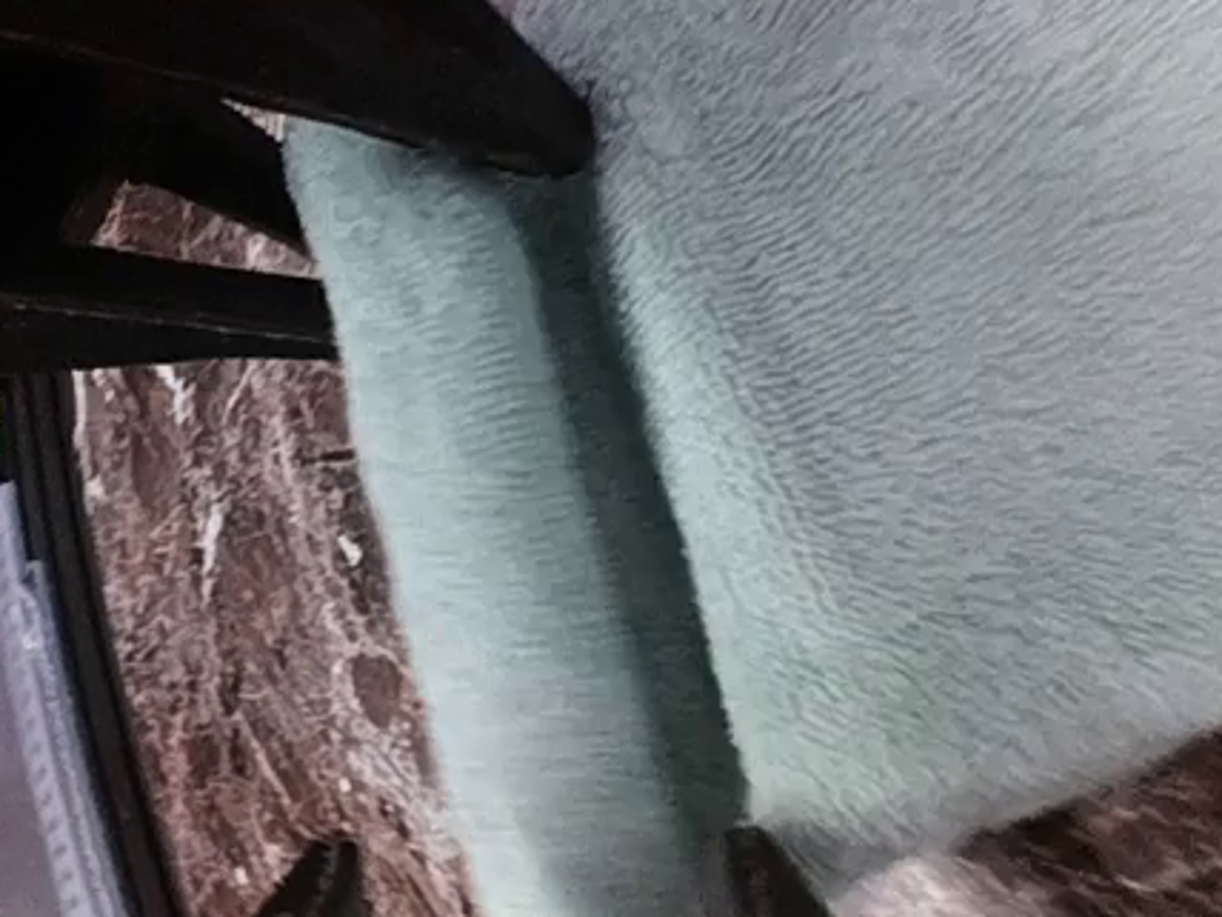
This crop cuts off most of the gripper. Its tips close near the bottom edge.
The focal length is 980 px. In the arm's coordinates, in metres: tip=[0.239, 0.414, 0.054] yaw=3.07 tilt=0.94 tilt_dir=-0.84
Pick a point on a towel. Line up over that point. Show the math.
Towel: at (966, 407)
Where the gripper would land: (586, 859)
Gap right in the picture ≈ 0.037 m
Gap up in the picture ≈ 0.049 m
Picture right, in the arm's axes = (cos(yaw), sin(yaw)) = (cos(3.07), sin(3.07)) = (-0.997, 0.072)
Picture up, in the arm's axes = (-sin(yaw), cos(yaw)) = (-0.072, -0.997)
Move = gap right · picture right + gap up · picture up = 0.037 · (-0.997, 0.072) + 0.049 · (-0.072, -0.997) = (-0.040, -0.046) m
New position = tip + move = (0.239, 0.414) + (-0.040, -0.046) = (0.199, 0.368) m
Length of the move = √((-0.040)² + (-0.046)²) = 0.061 m
Lined up already (within 0.02 m)? 0.061 ≥ 0.02, so no
